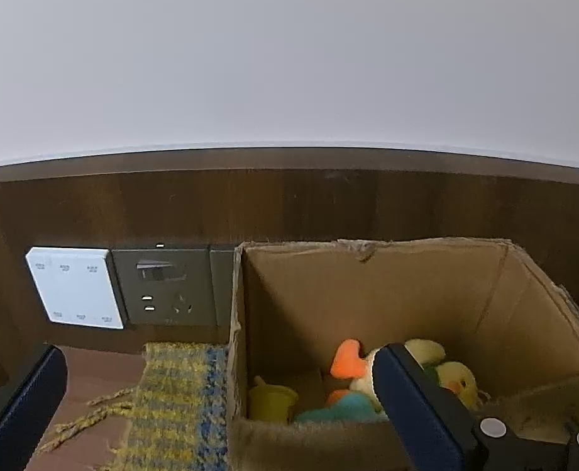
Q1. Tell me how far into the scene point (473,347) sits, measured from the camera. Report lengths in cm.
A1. 34.8

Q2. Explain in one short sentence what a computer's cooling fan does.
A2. It moves air to carry heat away from the computer's parts.

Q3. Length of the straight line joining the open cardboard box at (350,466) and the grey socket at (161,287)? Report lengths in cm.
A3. 22.1

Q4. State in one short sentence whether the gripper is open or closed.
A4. The gripper is open.

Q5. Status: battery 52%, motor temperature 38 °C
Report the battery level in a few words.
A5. 52%

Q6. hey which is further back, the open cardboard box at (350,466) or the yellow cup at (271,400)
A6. yellow cup

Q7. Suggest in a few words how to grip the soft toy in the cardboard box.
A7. Gently, by its soft body

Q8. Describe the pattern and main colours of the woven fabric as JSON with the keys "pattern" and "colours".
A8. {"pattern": "checked", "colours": ["yellow", "blue"]}

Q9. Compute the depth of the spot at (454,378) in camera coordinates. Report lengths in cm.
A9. 28.0

